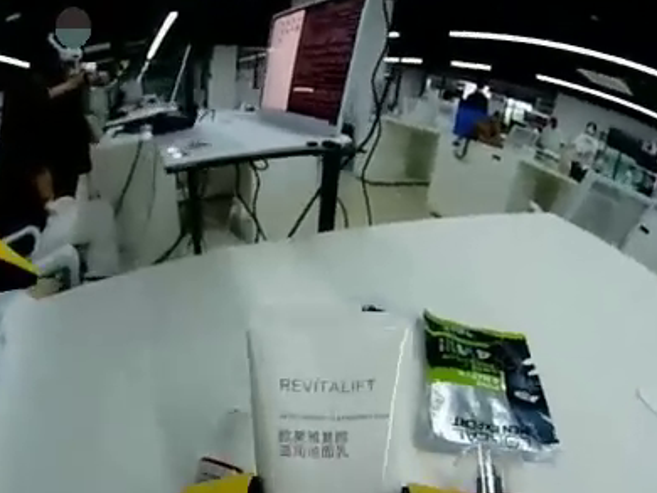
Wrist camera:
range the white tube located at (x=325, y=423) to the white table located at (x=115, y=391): 221 mm.
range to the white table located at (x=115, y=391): 227 mm.
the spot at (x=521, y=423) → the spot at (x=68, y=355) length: 399 mm.
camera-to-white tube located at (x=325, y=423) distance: 96 mm.
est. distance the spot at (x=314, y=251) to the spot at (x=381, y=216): 2463 mm.
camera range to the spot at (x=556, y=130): 4643 mm.
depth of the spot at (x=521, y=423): 222 mm.
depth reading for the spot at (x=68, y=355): 255 mm.
